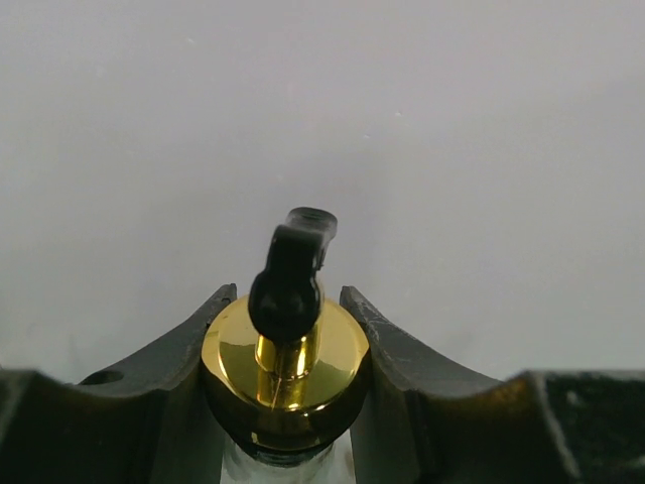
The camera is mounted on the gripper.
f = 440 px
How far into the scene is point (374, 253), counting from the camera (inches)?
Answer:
Around 14 in
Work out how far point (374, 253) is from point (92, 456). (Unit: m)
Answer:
Around 0.31 m
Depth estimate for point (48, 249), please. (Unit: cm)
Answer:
Around 41 cm
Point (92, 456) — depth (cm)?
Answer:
Around 5 cm
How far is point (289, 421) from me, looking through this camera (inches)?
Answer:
Around 4 in
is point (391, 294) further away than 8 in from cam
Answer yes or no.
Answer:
Yes
